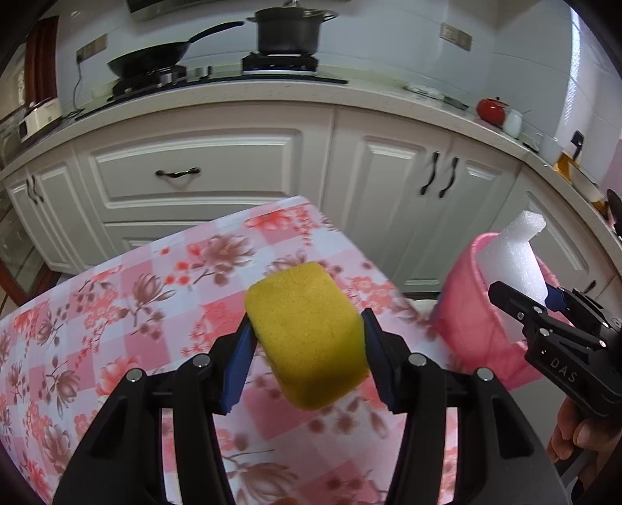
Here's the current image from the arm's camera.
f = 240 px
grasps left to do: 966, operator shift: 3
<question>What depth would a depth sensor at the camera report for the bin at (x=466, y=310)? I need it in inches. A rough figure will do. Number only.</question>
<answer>9</answer>
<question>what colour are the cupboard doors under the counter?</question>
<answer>white</answer>
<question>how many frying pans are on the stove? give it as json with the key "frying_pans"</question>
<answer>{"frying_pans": 1}</answer>
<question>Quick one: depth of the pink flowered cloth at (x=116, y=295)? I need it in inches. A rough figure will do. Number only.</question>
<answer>10</answer>
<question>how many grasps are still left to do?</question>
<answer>there are 966 grasps left to do.</answer>
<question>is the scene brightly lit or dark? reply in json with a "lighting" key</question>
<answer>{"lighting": "bright"}</answer>
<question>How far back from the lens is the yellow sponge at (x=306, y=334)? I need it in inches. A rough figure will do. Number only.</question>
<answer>4</answer>
